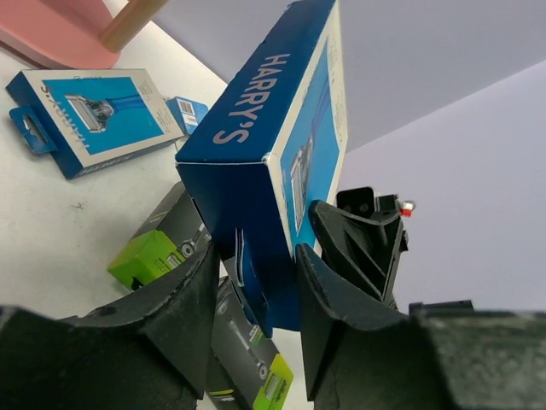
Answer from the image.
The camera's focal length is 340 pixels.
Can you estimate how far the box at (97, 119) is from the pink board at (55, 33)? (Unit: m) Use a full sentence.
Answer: In the real scene, the pink board at (55, 33) and the box at (97, 119) are separated by 0.112 meters, point to point.
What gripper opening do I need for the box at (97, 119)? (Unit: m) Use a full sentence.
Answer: The real-world width of the box at (97, 119) is close to 0.117 meters.
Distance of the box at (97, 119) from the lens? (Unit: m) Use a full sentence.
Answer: Relative to the camera, the box at (97, 119) sits at a depth of 0.387 meters.
